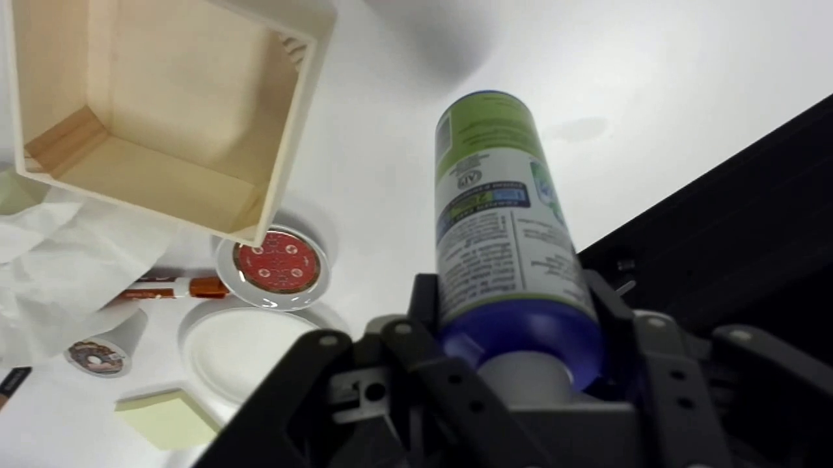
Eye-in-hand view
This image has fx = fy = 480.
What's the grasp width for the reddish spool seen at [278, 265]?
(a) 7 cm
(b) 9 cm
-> (a) 7 cm
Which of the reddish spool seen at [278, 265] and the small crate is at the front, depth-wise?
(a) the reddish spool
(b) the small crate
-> (b) the small crate
